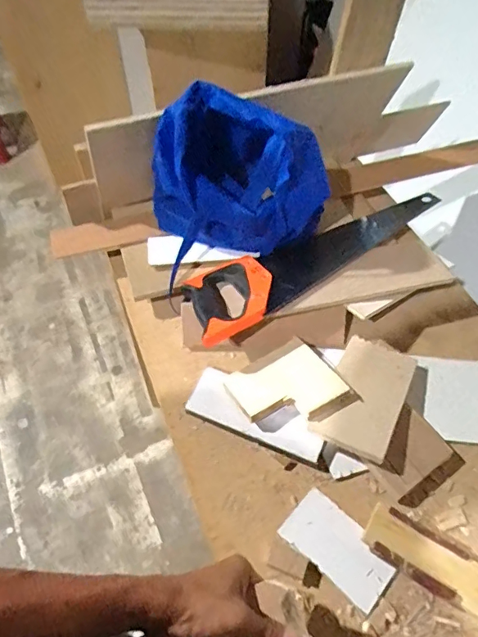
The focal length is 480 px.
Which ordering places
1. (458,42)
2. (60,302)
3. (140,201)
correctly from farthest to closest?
(60,302) → (458,42) → (140,201)

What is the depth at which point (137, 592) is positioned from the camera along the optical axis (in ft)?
1.310

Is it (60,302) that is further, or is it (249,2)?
(60,302)

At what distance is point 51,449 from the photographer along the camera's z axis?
1.433 metres

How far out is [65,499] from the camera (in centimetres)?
136.2

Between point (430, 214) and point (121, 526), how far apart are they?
1169 millimetres

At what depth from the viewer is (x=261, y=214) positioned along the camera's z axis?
0.681 metres

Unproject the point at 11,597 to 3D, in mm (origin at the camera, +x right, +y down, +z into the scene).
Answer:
(-171, 210, 360)

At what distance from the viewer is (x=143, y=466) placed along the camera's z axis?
1.417 meters

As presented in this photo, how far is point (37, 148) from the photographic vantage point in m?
1.985

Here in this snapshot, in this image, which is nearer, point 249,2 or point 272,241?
point 272,241

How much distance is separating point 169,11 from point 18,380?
3.824 ft

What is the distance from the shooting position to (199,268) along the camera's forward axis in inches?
28.84

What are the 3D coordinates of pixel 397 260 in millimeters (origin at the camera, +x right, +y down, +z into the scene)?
(244, -89, 736)

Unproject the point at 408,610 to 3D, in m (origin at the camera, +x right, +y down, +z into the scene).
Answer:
(0.190, 0.327, 0.537)

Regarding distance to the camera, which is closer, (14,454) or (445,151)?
(445,151)

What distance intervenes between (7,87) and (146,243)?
1807 millimetres

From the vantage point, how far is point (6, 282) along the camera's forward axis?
1.737 meters

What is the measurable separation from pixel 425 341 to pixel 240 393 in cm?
30.4

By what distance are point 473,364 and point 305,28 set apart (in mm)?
1974

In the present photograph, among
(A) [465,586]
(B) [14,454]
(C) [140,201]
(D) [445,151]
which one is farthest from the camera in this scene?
(B) [14,454]

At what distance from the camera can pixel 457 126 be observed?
1122 mm

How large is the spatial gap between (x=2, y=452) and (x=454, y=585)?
51.31 inches
